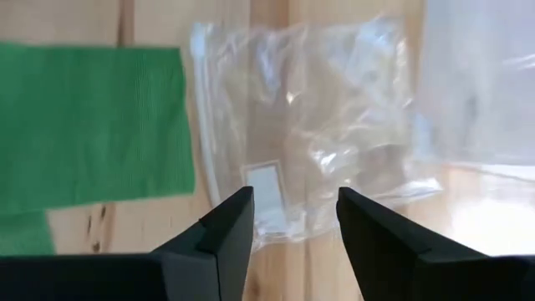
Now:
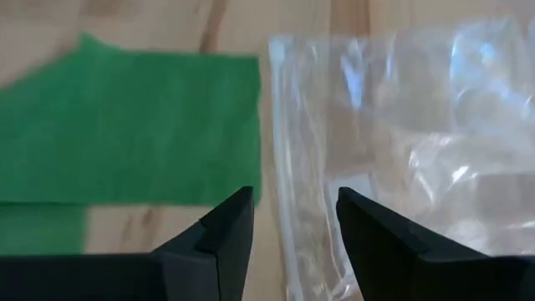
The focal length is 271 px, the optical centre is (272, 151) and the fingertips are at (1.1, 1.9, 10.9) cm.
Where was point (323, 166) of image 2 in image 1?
[242, 159]
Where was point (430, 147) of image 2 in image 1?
[328, 137]
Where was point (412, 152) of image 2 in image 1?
[314, 144]
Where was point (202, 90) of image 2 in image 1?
[129, 89]
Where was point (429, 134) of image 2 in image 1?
[328, 125]
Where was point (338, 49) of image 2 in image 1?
[256, 42]
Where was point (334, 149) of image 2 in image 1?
[252, 144]
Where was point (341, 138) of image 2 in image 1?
[258, 133]
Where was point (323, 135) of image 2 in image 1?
[244, 130]
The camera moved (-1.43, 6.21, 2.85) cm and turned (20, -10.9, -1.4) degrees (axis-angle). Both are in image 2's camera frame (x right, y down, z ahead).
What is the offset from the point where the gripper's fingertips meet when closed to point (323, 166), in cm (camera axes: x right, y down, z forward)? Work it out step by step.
In image 1: (242, 159)
Lens distortion: small
Without the rotation = (242, 159) rotated by (-20, 10.9, 1.4) degrees = (293, 259)
Parallax in y = 259 - 166 = 93 px
Pixels from centre = 259 - 151 = 108 px
Depth = (focal length * move down - pixels from centre * move ahead) / parallax = (271 * 6.21 - 108 * 2.85) / 93 = (1682.91 - 307.8) / 93 = 1375.11 / 93 = 14.8 cm
Right of the camera = (x - centre x) * depth / focal length = (323 - 272) * 14.8 / 271 = 2.8 cm
Down from the camera = (y - centre y) * depth / focal length = (166 - 151) * 14.8 / 271 = 0.8 cm
From the fingertips = (right, down, depth) - fingertips = (2.8, 0.8, 14.8) - (1.1, 1.9, 10.9) = (1.7, -1.1, 3.9) cm
Between the fingers? no
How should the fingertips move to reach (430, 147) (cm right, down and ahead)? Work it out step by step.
In image 1: (328, 137)
Lens distortion: small
Without the rotation = (328, 137) rotated by (-20, 10.9, 1.4) degrees = (388, 239)
Parallax in y = 239 - 147 = 92 px
Pixels from centre = 239 - 151 = 88 px
Depth = (focal length * move down - pixels from centre * move ahead) / parallax = (271 * 6.21 - 88 * 2.85) / 92 = (1682.91 - 250.8) / 92 = 1432.11 / 92 = 15.6 cm
Right of the camera = (x - centre x) * depth / focal length = (430 - 272) * 15.6 / 271 = 9.1 cm
Down from the camera = (y - centre y) * depth / focal length = (147 - 151) * 15.6 / 271 = -0.2 cm
From the fingertips = (right, down, depth) - fingertips = (9.1, -0.2, 15.6) - (1.1, 1.9, 10.9) = (8.0, -2.1, 4.7) cm
Between the fingers? no
